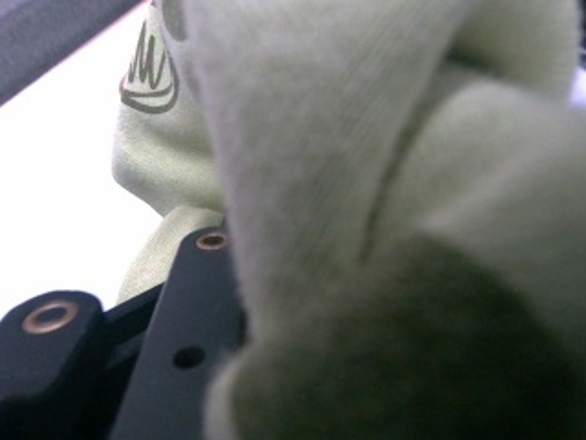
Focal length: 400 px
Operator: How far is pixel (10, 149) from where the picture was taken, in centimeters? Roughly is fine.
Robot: 34 cm from the camera.
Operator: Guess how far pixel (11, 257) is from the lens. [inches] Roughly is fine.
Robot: Approximately 12 in.
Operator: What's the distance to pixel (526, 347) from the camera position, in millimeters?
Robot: Maybe 48 mm.
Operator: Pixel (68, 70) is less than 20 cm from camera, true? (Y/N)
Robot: N
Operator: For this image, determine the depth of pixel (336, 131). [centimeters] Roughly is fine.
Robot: Depth: 6 cm.
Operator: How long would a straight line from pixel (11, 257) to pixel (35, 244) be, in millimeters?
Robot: It comes to 17 mm.
